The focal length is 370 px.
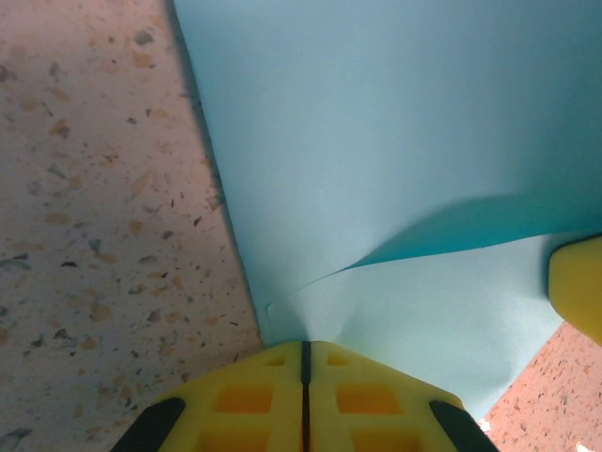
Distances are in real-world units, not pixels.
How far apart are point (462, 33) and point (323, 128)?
0.045 metres

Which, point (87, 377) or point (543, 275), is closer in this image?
point (87, 377)

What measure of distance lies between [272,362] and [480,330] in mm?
78

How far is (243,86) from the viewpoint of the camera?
7.2cm

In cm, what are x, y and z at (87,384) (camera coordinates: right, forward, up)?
(-4.3, 7.3, -3.2)

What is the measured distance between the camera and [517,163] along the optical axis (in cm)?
10.8

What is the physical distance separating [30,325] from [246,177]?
0.049 m

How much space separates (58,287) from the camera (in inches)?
2.64

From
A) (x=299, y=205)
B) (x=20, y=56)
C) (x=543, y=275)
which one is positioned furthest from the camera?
(x=543, y=275)

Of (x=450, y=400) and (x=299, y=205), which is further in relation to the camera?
(x=299, y=205)

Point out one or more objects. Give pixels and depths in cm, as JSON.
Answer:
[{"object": "sheet", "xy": [376, 141], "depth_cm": 8.7}]

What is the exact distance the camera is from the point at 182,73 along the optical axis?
0.067m

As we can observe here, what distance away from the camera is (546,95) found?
10.8 cm

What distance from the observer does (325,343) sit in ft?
0.286

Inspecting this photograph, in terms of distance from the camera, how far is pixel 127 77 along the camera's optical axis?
64 millimetres

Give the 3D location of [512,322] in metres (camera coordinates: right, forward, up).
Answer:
(0.074, 0.127, -0.034)

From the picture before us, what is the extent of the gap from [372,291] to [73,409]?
7.2cm

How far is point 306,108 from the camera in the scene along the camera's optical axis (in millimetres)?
78
